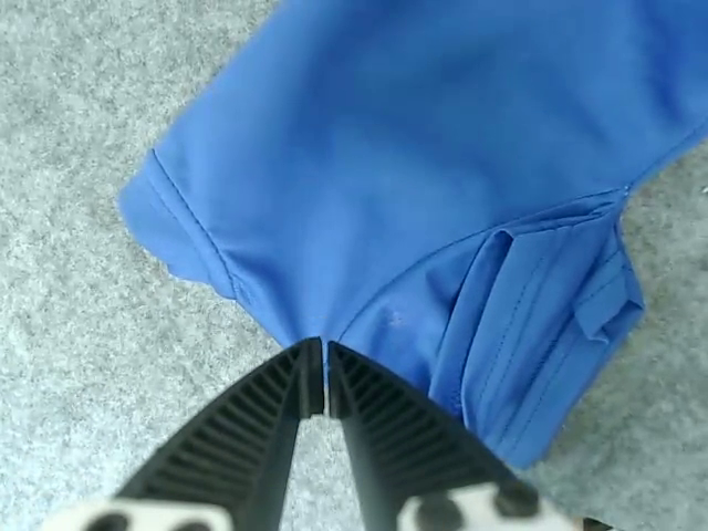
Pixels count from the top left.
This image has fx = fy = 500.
The distance between the lens and pixel column 176, row 508 is 8 centimetres.
Of pixel column 139, row 352 and pixel column 705, row 215, the more remote from the camera is pixel column 139, row 352.
The camera is separated from pixel column 394, row 197 by 20 centimetres.
The z-distance from the camera to pixel column 542, row 63 is 19 centimetres.
The camera sees pixel column 589, row 331 at a depth of 19 centimetres.
Looking through the camera, pixel column 575, row 428 is about 22 centimetres away.
